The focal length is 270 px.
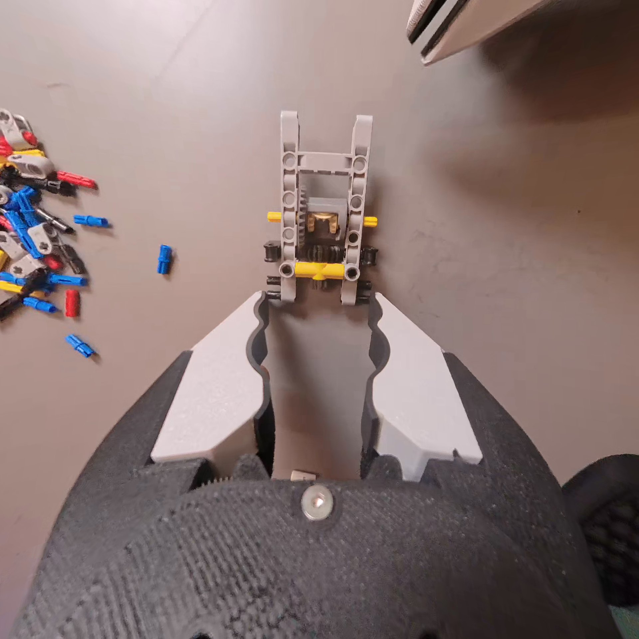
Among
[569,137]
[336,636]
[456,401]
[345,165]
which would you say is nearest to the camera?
[336,636]

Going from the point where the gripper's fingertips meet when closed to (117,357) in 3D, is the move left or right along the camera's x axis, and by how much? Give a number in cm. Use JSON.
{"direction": "left", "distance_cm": 12.1}

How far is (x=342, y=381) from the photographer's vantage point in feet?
0.561

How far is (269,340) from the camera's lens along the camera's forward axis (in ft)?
0.534

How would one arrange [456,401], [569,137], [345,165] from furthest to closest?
1. [569,137]
2. [345,165]
3. [456,401]

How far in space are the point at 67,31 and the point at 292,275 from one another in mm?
153

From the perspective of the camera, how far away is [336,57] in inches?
5.16

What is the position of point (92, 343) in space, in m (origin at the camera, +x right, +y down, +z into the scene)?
(-0.134, 0.014, 0.158)

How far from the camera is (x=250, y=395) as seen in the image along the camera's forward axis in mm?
76

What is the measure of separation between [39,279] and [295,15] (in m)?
0.184

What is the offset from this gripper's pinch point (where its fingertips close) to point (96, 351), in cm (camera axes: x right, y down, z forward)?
(-13.3, 3.4, 0.7)

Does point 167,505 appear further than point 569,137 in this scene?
No

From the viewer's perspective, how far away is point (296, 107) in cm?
13.5

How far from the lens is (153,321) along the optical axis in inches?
6.19

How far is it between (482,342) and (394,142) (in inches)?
5.00

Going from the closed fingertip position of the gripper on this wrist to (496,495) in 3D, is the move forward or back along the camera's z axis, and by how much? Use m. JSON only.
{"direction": "back", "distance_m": 0.098}

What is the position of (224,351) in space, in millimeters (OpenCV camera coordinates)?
(-33, 11, 93)

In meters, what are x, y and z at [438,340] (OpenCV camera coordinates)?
(0.074, 0.013, 0.167)

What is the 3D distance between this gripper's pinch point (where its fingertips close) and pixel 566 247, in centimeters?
14.7

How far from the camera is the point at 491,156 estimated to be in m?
0.144

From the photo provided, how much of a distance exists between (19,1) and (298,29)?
0.412ft

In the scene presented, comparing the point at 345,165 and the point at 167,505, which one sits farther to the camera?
the point at 345,165

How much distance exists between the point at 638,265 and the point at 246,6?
0.833 ft

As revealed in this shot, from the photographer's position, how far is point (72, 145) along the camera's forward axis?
135 mm

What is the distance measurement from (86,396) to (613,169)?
0.332m

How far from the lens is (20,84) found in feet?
0.420

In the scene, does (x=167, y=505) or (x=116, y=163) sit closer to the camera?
(x=167, y=505)
